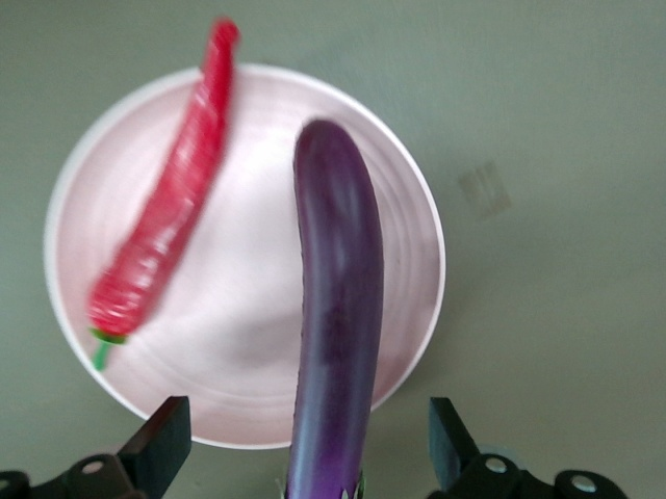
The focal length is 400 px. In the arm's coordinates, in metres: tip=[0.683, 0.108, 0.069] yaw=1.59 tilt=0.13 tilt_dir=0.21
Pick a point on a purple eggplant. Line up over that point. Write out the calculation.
Purple eggplant: at (334, 312)
Spot straight below the gripper: (311, 400)
Gap right in the picture ≈ 0.011 m
Gap up in the picture ≈ 0.038 m
Picture right, in the arm's axes = (cos(yaw), sin(yaw)) = (cos(1.59), sin(1.59)) = (-0.019, 1.000)
Picture up, in the arm's axes = (-sin(yaw), cos(yaw)) = (-1.000, -0.019)
Move = gap right × picture right + gap up × picture up = 0.011 × (-0.019, 1.000) + 0.038 × (-1.000, -0.019) = (-0.038, 0.010) m
New position = tip + move = (0.683, 0.108) + (-0.038, 0.010) = (0.645, 0.118) m
Length of the move = √((-0.038)² + 0.010²) = 0.039 m
Lined up to begin with (within 0.02 m)? 0.039 ≥ 0.02, so no
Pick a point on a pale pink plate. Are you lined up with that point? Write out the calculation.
Pale pink plate: at (406, 207)
Spot straight below the gripper: (311, 400)
Gap right in the picture ≈ 0.049 m
Gap up in the picture ≈ 0.074 m
Picture right, in the arm's axes = (cos(yaw), sin(yaw)) = (cos(1.59), sin(1.59)) = (-0.019, 1.000)
Picture up, in the arm's axes = (-sin(yaw), cos(yaw)) = (-1.000, -0.019)
Move = gap right × picture right + gap up × picture up = 0.049 × (-0.019, 1.000) + 0.074 × (-1.000, -0.019) = (-0.075, 0.048) m
New position = tip + move = (0.683, 0.108) + (-0.075, 0.048) = (0.608, 0.156) m
Length of the move = √((-0.075)² + 0.048²) = 0.089 m
Lined up (within 0.02 m)? 0.089 ≥ 0.02, so no
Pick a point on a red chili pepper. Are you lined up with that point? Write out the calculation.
Red chili pepper: at (165, 244)
Spot straight below the gripper: (311, 400)
Gap right in the picture ≈ -0.073 m
Gap up in the picture ≈ 0.058 m
Picture right, in the arm's axes = (cos(yaw), sin(yaw)) = (cos(1.59), sin(1.59)) = (-0.019, 1.000)
Picture up, in the arm's axes = (-sin(yaw), cos(yaw)) = (-1.000, -0.019)
Move = gap right × picture right + gap up × picture up = -0.073 × (-0.019, 1.000) + 0.058 × (-1.000, -0.019) = (-0.057, -0.074) m
New position = tip + move = (0.683, 0.108) + (-0.057, -0.074) = (0.626, 0.034) m
Length of the move = √((-0.057)² + (-0.074)²) = 0.093 m
Lined up (within 0.02 m)? 0.093 ≥ 0.02, so no
